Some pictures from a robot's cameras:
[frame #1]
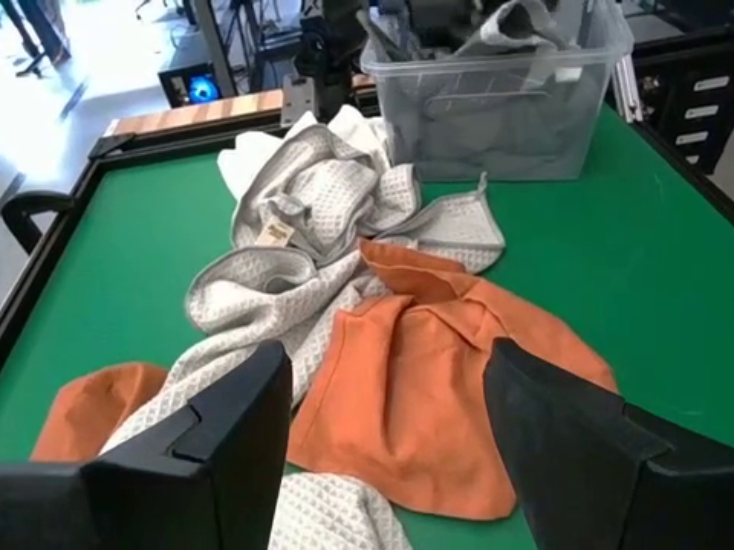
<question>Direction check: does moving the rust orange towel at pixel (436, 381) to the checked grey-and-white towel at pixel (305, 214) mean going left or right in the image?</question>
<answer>Left</answer>
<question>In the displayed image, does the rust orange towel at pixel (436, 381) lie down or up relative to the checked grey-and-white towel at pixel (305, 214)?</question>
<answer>Down</answer>
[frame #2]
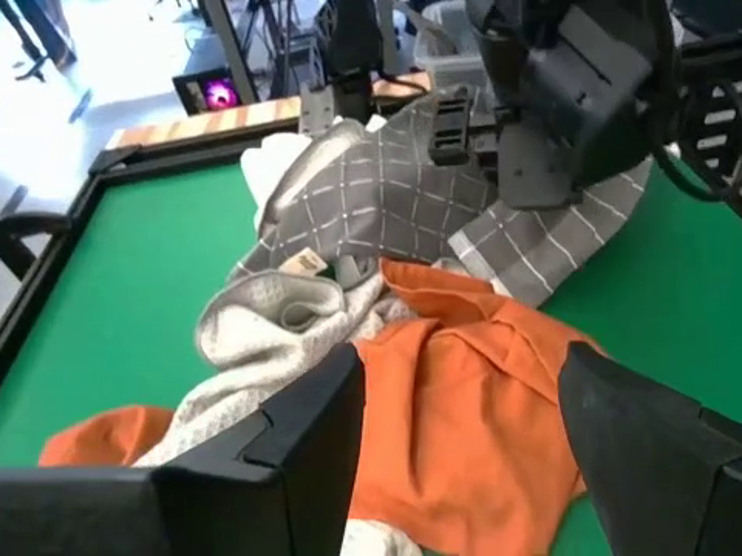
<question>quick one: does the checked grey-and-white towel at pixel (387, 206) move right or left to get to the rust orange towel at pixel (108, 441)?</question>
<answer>Left</answer>
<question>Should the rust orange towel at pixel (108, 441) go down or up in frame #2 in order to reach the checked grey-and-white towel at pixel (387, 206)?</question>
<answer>Up</answer>
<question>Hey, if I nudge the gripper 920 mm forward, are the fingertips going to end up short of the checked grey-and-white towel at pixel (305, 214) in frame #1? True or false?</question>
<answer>False</answer>
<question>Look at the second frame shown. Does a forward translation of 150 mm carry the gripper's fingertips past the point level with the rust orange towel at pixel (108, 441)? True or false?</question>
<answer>False</answer>
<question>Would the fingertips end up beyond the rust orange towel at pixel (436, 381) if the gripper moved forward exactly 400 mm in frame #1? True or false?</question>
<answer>True</answer>
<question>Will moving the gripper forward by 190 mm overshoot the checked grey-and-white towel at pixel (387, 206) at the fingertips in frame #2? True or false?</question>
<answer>False</answer>
